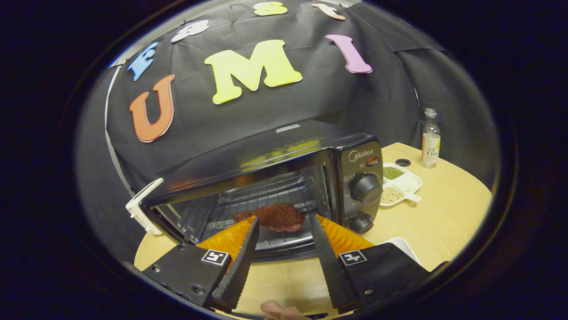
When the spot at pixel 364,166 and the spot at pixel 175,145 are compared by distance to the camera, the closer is the spot at pixel 364,166.
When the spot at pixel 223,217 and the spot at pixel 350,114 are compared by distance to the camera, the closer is the spot at pixel 223,217.
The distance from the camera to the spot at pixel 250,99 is 45.5 centimeters.
